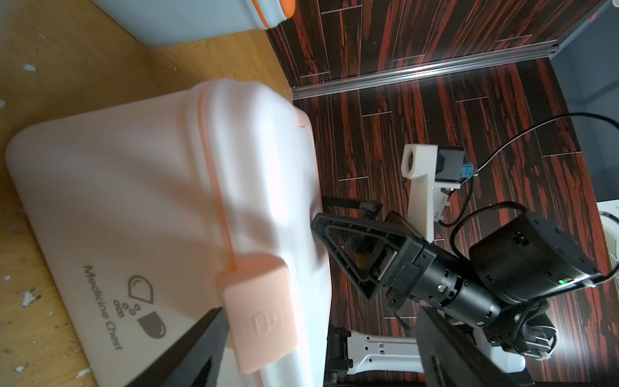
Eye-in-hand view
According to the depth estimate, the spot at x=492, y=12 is 620 millimetres from the camera.
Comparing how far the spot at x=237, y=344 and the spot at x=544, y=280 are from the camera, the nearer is the spot at x=237, y=344.
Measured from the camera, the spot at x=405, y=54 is 743 millimetres away.
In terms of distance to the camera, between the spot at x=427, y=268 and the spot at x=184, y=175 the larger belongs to the spot at x=427, y=268.
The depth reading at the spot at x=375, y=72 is 820 millimetres.
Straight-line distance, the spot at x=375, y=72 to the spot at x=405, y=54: 115 millimetres.
